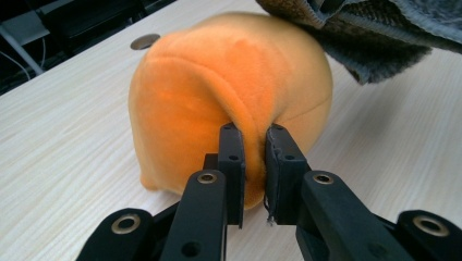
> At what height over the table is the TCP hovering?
~0.074 m
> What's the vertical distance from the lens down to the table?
~0.164 m
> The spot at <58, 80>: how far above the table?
~0.000 m
